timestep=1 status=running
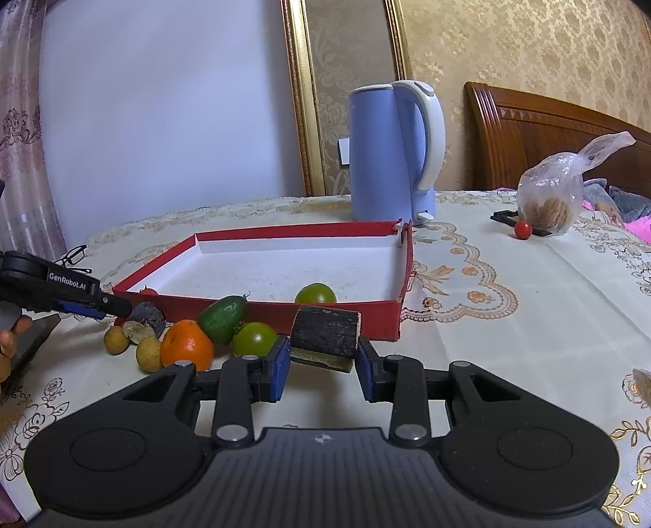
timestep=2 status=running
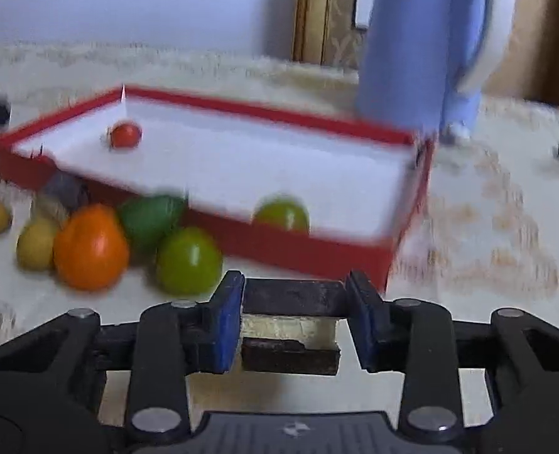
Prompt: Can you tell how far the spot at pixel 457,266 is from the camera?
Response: 0.278m

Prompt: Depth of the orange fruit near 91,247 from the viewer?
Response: 0.222m

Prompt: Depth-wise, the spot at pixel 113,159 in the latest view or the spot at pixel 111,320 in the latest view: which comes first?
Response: the spot at pixel 111,320 in the latest view

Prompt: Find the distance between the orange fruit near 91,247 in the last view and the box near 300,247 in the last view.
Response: 0.108m

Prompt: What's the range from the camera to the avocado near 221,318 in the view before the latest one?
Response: 0.208m

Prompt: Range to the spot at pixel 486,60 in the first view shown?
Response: 0.843m

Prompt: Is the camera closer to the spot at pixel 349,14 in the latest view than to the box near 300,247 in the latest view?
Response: no

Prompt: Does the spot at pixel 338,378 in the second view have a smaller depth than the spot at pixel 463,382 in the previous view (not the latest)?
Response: no

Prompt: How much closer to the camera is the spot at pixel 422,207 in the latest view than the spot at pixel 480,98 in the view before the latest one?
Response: 0.507m

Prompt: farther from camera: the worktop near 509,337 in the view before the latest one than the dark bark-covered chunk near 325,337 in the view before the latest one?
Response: yes

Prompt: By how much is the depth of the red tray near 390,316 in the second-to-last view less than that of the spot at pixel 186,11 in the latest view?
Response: 0.823m

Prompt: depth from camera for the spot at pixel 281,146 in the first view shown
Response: 1.015m

